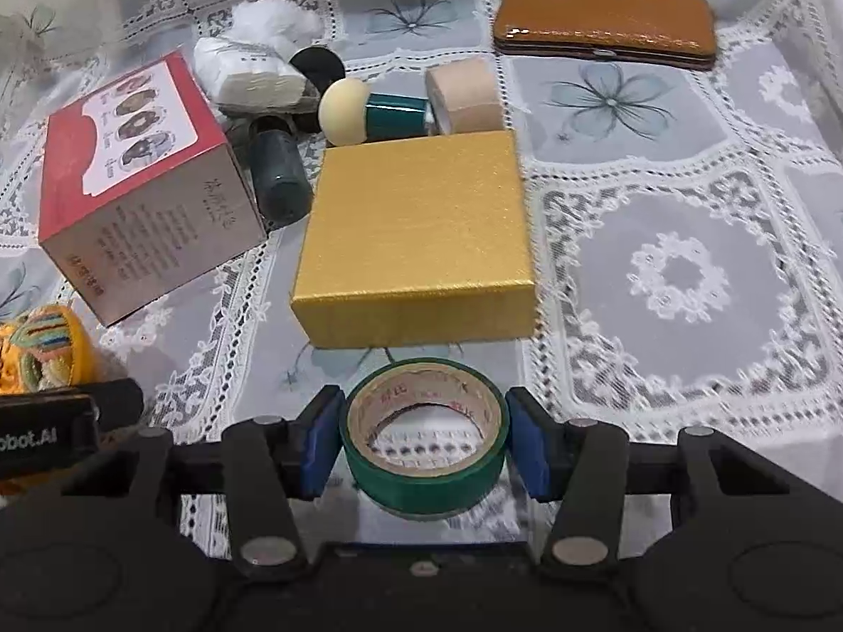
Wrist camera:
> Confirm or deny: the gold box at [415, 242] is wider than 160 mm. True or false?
false
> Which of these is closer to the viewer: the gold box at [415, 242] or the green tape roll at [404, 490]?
green tape roll
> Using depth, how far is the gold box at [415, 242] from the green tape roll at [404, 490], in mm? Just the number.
92
